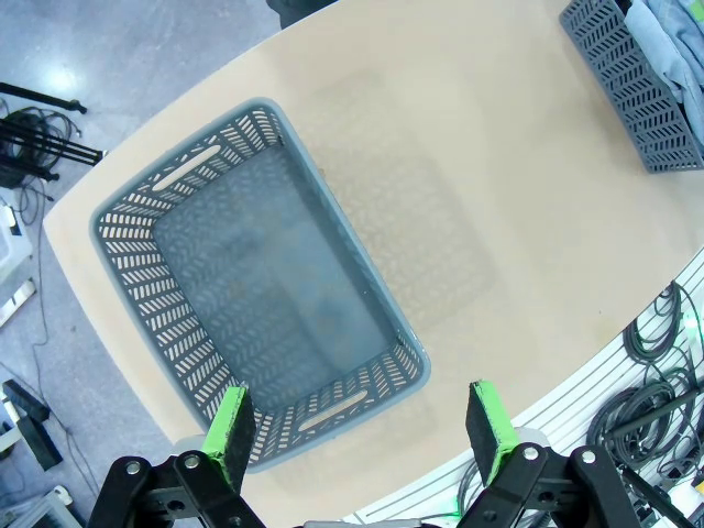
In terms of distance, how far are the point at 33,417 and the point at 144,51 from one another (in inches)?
66.18

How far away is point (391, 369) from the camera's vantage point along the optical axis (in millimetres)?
414

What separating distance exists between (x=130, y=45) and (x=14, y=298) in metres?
1.19

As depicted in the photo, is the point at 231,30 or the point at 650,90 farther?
the point at 231,30

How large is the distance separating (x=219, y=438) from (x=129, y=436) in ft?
5.59

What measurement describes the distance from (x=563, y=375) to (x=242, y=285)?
17.52 inches

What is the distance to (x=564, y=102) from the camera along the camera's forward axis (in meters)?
0.46

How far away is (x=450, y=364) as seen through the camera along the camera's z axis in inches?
18.83

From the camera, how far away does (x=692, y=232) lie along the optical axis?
47.6cm

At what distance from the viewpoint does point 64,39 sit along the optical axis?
1247 millimetres

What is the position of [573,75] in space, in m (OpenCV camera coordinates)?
(0.315, -0.268, 0.454)

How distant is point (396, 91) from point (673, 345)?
760mm

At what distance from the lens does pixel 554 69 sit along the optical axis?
453 millimetres

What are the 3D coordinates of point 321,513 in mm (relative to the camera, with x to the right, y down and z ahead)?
(-41, 355, 492)

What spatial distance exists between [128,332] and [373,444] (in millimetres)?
358

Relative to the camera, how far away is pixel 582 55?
1.483 feet

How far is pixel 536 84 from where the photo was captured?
45.4 centimetres

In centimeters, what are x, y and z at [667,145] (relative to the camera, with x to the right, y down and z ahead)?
(42.7, -16.1, 39.6)

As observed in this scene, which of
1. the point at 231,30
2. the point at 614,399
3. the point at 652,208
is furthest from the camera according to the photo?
the point at 231,30

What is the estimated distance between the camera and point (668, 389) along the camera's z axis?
609 millimetres

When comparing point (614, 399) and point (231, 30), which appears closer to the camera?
point (614, 399)

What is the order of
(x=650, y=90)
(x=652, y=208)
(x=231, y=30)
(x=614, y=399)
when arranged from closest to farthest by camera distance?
(x=650, y=90) → (x=652, y=208) → (x=614, y=399) → (x=231, y=30)
